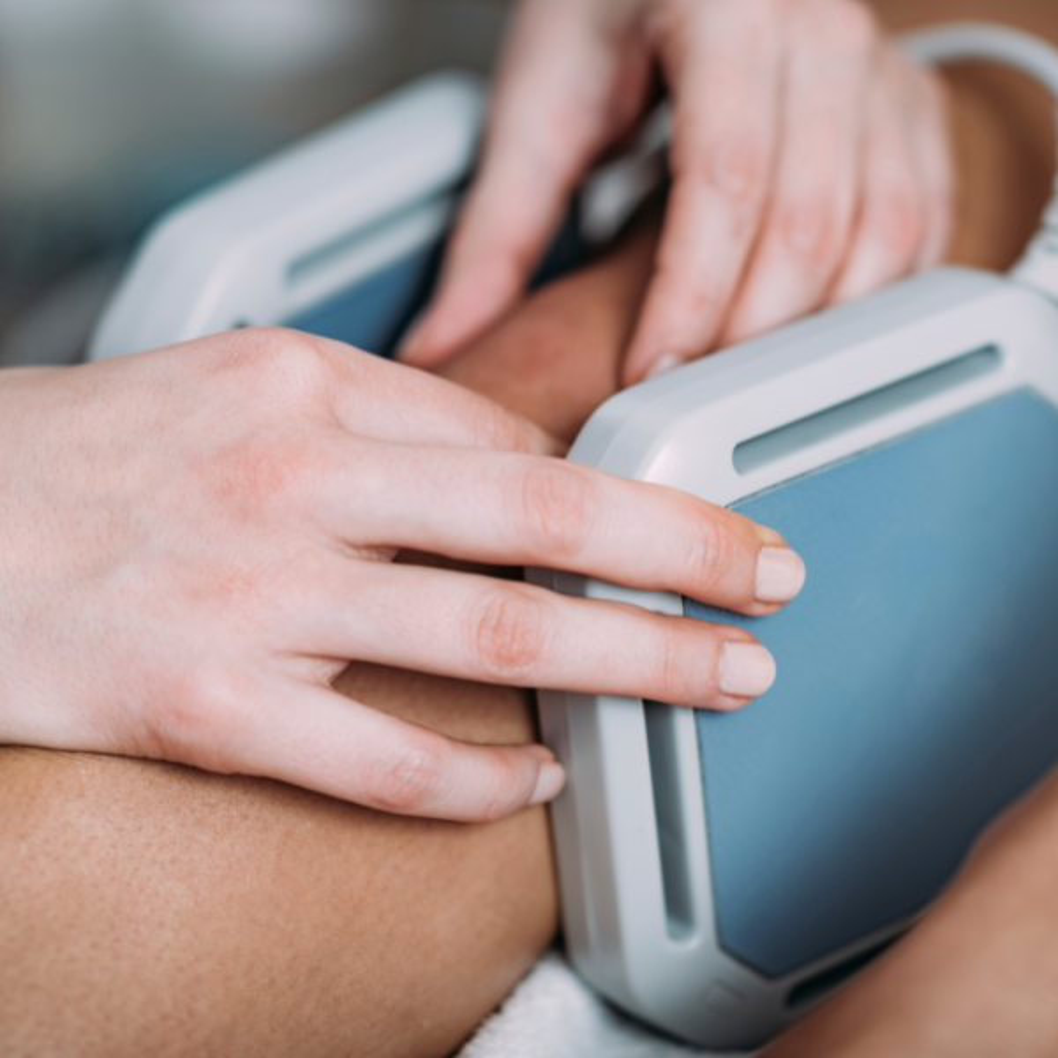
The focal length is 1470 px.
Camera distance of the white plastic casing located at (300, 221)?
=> 13.3 inches.
